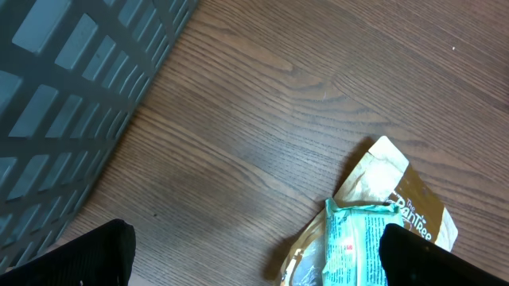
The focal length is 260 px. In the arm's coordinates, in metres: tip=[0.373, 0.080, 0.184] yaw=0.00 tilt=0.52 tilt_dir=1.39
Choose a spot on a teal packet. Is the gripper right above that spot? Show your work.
Teal packet: pixel (355, 223)
Where the gripper would land: (237, 183)
Offset right in the picture ≈ 0.114 m
Offset up in the picture ≈ -0.035 m
Picture right, in the arm's axes = (cos(yaw), sin(yaw)) = (cos(0.00), sin(0.00)) = (1.000, 0.000)
Picture up, in the arm's axes = (-sin(yaw), cos(yaw)) = (0.000, 1.000)
Move = offset right × picture right + offset up × picture up = 0.114 × (1.000, 0.000) + (-0.035) × (0.000, 1.000) = (0.114, -0.035) m
New position = tip + move = (0.373, 0.080) + (0.114, -0.035) = (0.487, 0.045) m
Distance to move = √(0.114² + (-0.035)²) = 0.119 m
Lined up (within 0.02 m)? 0.119 ≥ 0.02, so no
